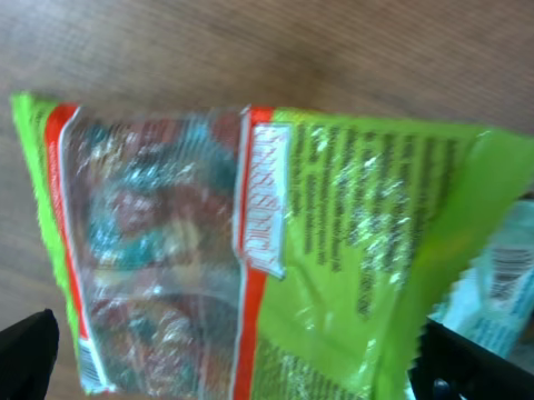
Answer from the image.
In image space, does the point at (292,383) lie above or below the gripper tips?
Below.
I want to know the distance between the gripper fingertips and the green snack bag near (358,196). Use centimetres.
Approximately 5.0 centimeters.
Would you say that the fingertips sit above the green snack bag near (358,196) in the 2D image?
No.
